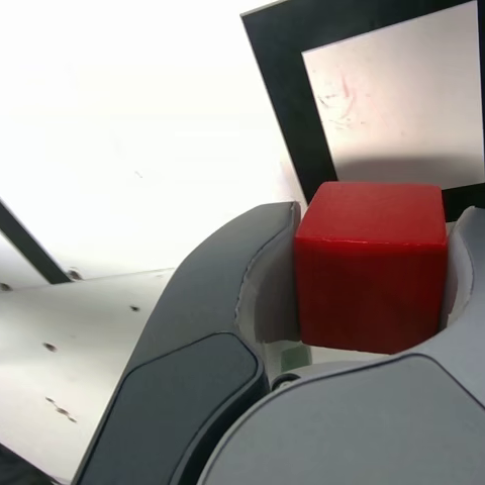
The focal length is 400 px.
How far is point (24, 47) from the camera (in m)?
0.163
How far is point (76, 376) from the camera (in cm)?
33.7
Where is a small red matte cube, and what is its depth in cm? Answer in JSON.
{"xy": [370, 239], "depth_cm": 10.2}
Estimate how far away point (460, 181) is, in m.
0.169
